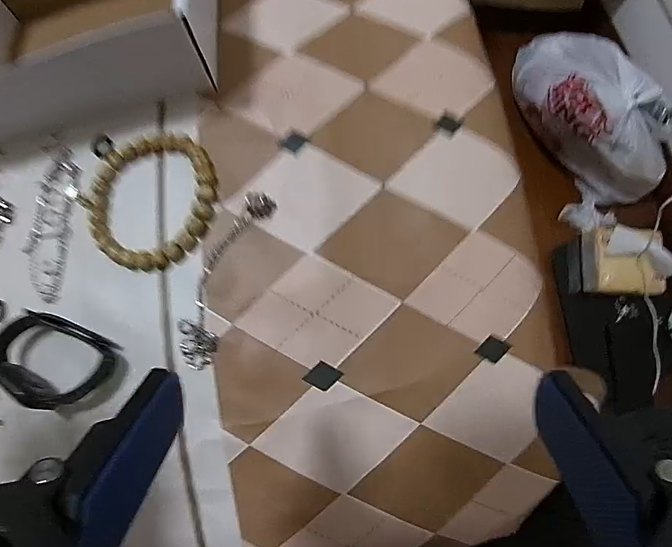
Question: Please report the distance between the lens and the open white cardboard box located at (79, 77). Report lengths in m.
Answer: 0.199

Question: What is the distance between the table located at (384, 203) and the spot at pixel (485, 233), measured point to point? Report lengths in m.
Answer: 0.053

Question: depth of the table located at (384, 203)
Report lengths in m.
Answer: 0.227

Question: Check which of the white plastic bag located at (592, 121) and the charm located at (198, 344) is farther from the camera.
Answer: white plastic bag

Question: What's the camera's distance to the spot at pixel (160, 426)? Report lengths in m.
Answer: 0.093

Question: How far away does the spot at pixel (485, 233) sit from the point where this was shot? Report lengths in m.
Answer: 0.223

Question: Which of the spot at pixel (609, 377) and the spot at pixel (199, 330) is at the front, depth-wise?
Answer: spot at pixel (199, 330)

